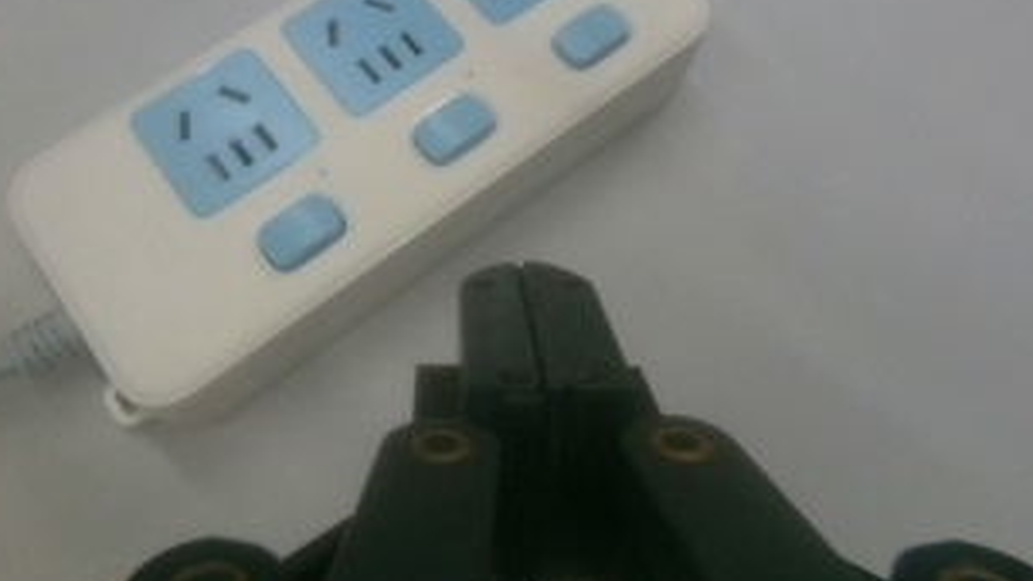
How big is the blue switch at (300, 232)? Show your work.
True span ≈ 1.9 cm
Opposite edges: (265, 256), (338, 207)
Span in pixels = √((338 - 265)² + (256 - 207)²) = 88 px
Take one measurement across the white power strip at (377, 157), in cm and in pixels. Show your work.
True span ≈ 7.2 cm
Opposite edges: (283, 9), (440, 255)
Span in pixels = √((440 - 283)² + (255 - 9)²) = 292 px
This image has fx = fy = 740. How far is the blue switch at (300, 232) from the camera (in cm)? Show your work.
Distance from the camera = focal length · true span / span in pixels = 740 · 1.9 / 88 = 16.0 cm
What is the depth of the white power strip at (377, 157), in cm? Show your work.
Distance from the camera = focal length · true span / span in pixels = 740 · 7.2 / 292 = 18.2 cm
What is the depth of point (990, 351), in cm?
18.3
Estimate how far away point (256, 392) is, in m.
0.17
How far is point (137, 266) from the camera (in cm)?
16.0
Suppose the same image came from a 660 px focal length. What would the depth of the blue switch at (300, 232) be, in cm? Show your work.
Distance from the camera = focal length · true span / span in pixels = 660 · 1.9 / 88 = 14.2 cm
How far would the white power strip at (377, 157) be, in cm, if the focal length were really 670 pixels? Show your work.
Distance from the camera = focal length · true span / span in pixels = 670 · 7.2 / 292 = 16.5 cm
